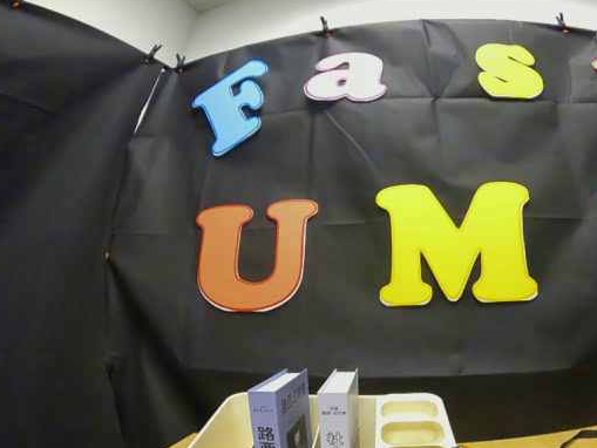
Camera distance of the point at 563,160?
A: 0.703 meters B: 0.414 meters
A
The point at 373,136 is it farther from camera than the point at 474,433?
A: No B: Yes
B
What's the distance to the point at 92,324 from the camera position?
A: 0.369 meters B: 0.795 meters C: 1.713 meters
B
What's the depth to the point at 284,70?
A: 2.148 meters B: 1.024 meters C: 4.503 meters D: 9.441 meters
B
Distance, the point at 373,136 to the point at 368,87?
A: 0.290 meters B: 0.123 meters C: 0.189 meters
C
